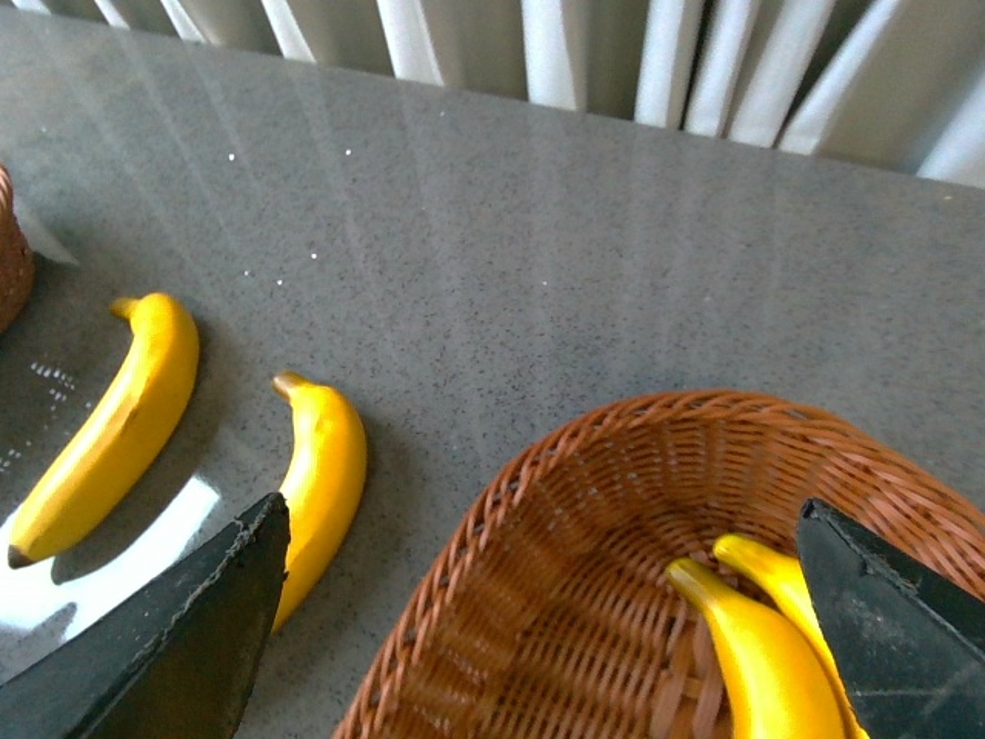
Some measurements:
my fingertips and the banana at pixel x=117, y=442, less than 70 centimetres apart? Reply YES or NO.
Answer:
YES
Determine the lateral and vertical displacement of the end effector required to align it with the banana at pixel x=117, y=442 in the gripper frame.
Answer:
left by 22.0 centimetres / down by 13.4 centimetres
